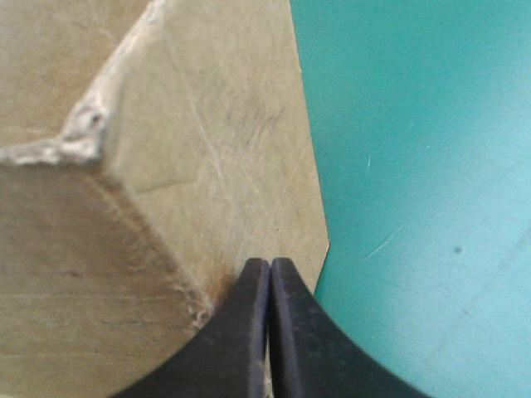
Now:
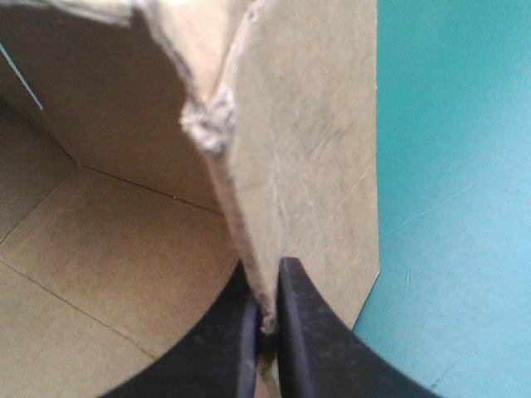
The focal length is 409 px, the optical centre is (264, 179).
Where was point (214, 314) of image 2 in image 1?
on the gripper
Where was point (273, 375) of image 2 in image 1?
moved
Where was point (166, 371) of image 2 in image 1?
on the gripper
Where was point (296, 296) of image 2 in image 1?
on the gripper
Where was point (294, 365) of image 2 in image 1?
on the gripper
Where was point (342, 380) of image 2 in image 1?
on the gripper
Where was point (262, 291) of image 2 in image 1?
moved
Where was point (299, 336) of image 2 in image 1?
on the gripper
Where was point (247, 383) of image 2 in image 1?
on the gripper
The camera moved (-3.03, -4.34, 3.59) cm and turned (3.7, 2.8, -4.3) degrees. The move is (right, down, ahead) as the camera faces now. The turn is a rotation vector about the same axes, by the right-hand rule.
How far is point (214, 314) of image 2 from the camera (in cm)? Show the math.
Match in image 1: it moves with the camera, so can't triangulate
Estimated depth ~ 8.6 cm
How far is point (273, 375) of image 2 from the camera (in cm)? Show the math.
Match in image 1: it moved, so can't triangulate
Estimated depth ~ 10.9 cm
